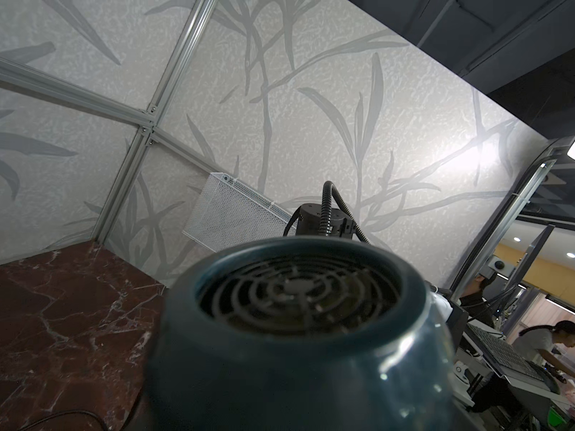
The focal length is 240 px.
Input: Would you say the point at <88, 371> sits under 40 inches away from the camera?
Output: Yes
Input: Depth reading at the point at <210, 43>? A rough figure will do. Answer in a sentence.
Output: It's 29 inches away.
Input: The point at <426, 71> and the point at <135, 206>: which one is nearer to the camera? Answer in a sentence.
Output: The point at <426, 71> is nearer the lens.
